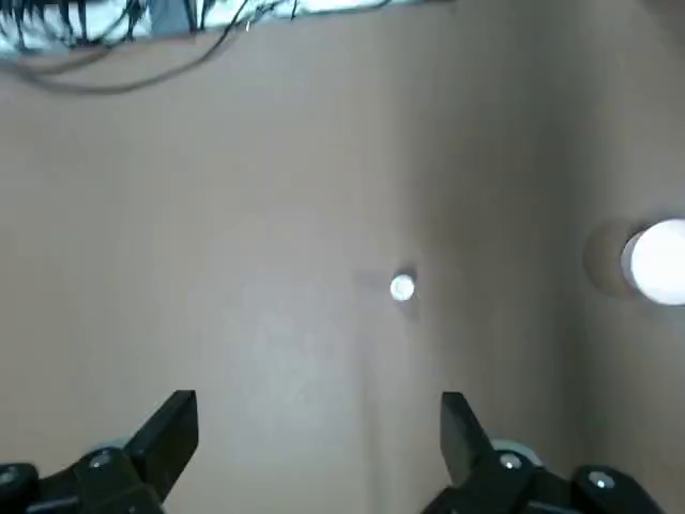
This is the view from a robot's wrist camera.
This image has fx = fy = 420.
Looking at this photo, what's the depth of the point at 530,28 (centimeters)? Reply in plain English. Relative to the camera, the point at 530,28 sits at a depth of 63.0 cm.
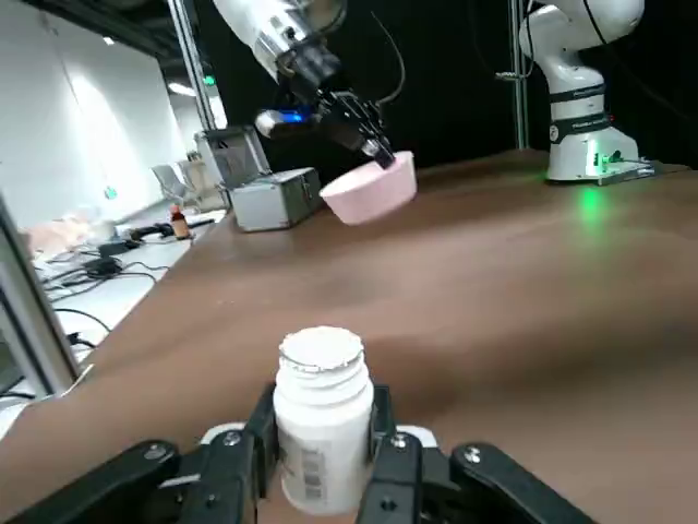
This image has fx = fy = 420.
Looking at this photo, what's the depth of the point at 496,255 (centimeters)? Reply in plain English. Relative to the camera, the point at 496,255 sits at a depth of 66.3 cm.
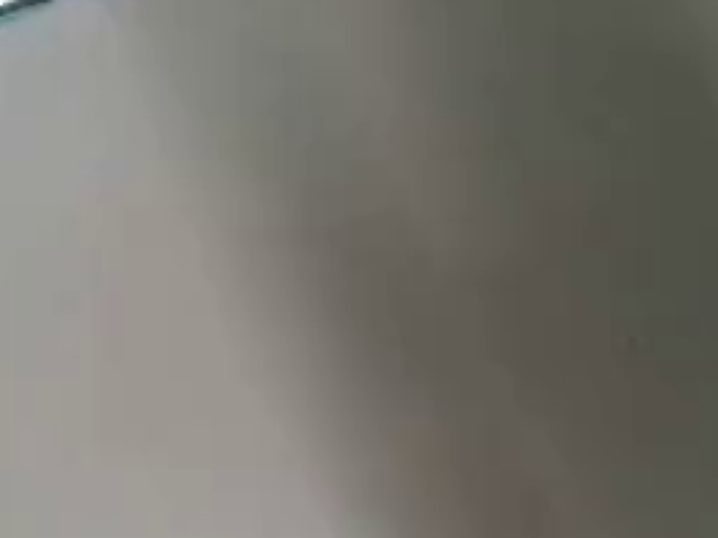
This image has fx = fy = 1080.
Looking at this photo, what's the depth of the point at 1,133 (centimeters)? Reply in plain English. Relative to the camera, the point at 1,133 sits at a depth of 59.5 cm.
